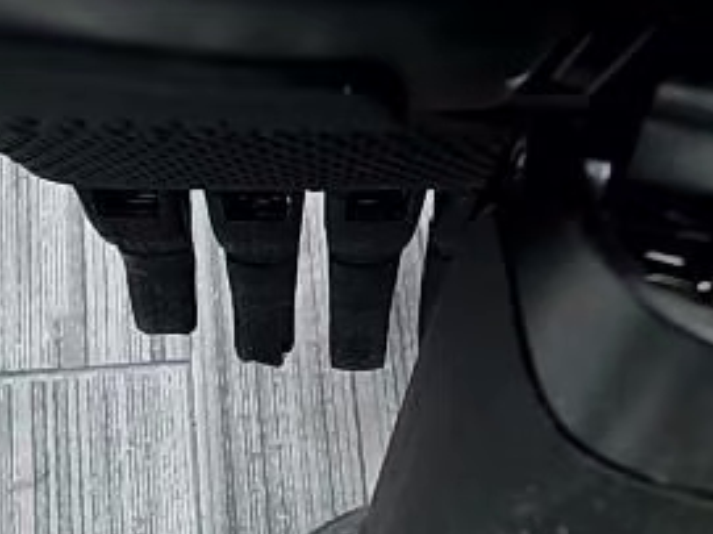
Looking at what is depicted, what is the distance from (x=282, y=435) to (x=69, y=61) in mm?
499

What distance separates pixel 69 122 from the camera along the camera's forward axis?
69 millimetres

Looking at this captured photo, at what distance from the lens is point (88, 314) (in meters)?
0.557

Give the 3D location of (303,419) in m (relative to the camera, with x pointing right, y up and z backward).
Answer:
(-0.036, -0.106, -0.543)

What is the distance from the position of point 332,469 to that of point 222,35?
19.75 inches

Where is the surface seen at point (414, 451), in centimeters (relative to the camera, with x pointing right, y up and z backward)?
(0.5, -1.7, -7.1)

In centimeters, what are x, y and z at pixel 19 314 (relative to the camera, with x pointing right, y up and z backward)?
(-23.6, -3.4, -55.3)

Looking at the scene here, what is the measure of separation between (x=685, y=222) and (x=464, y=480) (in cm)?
2.6

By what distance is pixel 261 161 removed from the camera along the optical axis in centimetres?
7.9

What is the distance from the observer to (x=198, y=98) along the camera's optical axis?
61mm

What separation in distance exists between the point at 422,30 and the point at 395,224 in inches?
2.62

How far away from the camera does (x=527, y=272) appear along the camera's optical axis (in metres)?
0.060

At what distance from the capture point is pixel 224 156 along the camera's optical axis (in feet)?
0.257

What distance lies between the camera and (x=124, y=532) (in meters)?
0.510

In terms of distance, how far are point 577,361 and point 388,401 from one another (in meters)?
0.503

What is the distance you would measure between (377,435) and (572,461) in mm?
497

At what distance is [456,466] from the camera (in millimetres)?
65

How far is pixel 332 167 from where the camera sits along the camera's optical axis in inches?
3.16
